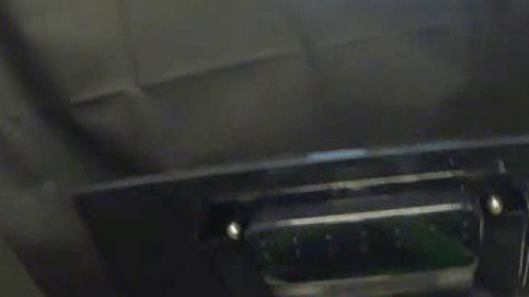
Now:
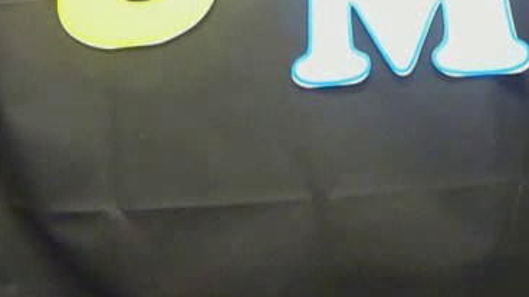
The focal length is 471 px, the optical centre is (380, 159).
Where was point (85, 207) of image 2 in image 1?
[105, 90]
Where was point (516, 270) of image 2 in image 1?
[492, 107]
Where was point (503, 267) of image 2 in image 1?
[480, 104]
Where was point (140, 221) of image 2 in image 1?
[157, 94]
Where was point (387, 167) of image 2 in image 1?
[367, 20]
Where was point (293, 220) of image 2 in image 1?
[291, 73]
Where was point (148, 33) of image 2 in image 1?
out of view
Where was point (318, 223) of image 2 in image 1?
[312, 73]
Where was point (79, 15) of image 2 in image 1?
out of view
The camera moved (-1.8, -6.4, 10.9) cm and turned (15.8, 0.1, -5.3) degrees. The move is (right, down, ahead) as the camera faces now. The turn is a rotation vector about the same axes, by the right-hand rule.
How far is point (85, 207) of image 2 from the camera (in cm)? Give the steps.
Match in image 1: (105, 90)
Lens distortion: too large to triangulate
Depth ≈ 61.6 cm
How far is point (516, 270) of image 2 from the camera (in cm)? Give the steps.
Match in image 1: (492, 107)
Lens distortion: too large to triangulate
Depth ≈ 70.3 cm
